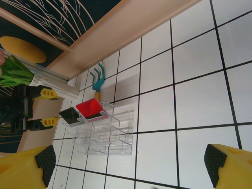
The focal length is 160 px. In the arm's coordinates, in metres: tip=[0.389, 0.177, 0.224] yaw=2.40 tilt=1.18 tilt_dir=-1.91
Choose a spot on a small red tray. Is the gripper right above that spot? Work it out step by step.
Small red tray: at (91, 108)
Going straight down, the gripper lands at: (230, 173)
Gap right in the picture ~ -0.219 m
Gap up in the picture ~ 0.148 m
Picture right, in the arm's axes = (cos(yaw), sin(yaw)) = (cos(2.40), sin(2.40)) = (-0.737, 0.675)
Picture up, in the arm's axes = (-sin(yaw), cos(yaw)) = (-0.675, -0.737)
Move = gap right * picture right + gap up * picture up = -0.219 * (-0.737, 0.675) + 0.148 * (-0.675, -0.737) = (0.062, -0.257) m
New position = tip + move = (0.389, 0.177) + (0.062, -0.257) = (0.451, -0.080) m
Length of the move = sqrt(0.062**2 + (-0.257)**2) = 0.264 m
Lined up (within 0.02 m)? 0.264 >= 0.02, so no
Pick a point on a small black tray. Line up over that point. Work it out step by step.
Small black tray: at (70, 115)
Going straight down, the gripper lands at: (230, 173)
Gap right in the picture ~ -0.314 m
Gap up in the picture ~ 0.161 m
Picture right, in the arm's axes = (cos(yaw), sin(yaw)) = (cos(2.40), sin(2.40)) = (-0.737, 0.675)
Picture up, in the arm's axes = (-sin(yaw), cos(yaw)) = (-0.675, -0.737)
Move = gap right * picture right + gap up * picture up = -0.314 * (-0.737, 0.675) + 0.161 * (-0.675, -0.737) = (0.123, -0.331) m
New position = tip + move = (0.389, 0.177) + (0.123, -0.331) = (0.512, -0.154) m
Length of the move = sqrt(0.123**2 + (-0.331)**2) = 0.353 m
Lined up before the move (within 0.02 m)? 0.353 >= 0.02, so no
